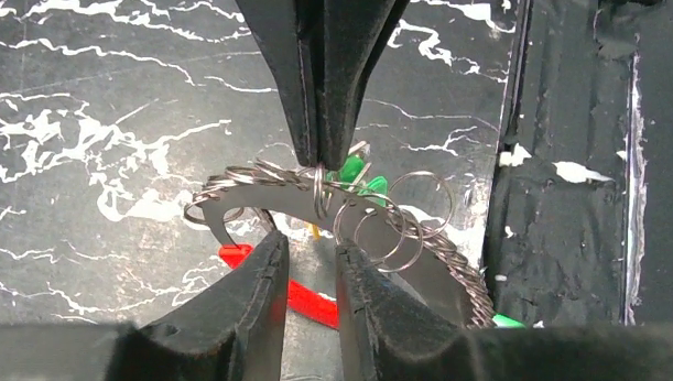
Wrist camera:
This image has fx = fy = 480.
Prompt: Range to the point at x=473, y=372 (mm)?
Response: 34

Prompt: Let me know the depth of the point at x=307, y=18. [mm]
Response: 96

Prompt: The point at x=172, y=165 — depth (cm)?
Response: 27.7

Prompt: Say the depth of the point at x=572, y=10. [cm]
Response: 31.1

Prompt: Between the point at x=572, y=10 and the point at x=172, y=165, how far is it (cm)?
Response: 27.2

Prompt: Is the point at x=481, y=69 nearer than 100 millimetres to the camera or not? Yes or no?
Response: No

